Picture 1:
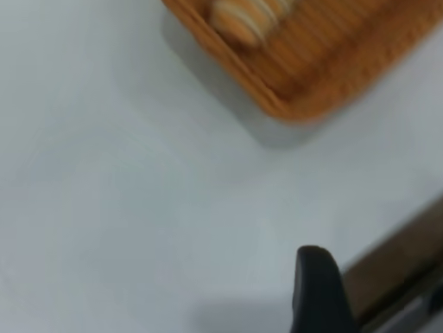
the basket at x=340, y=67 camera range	49.5 cm
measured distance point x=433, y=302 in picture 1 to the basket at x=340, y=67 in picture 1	58.0 cm
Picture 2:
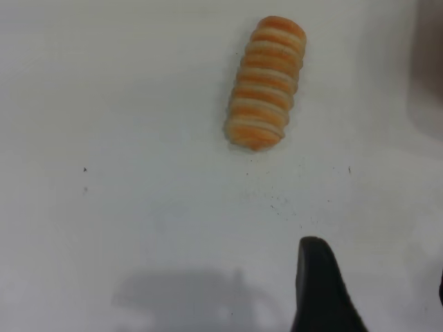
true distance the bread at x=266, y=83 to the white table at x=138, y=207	17.9 cm
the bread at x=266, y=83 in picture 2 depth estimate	42.6 cm
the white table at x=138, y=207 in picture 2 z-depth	42.5 cm
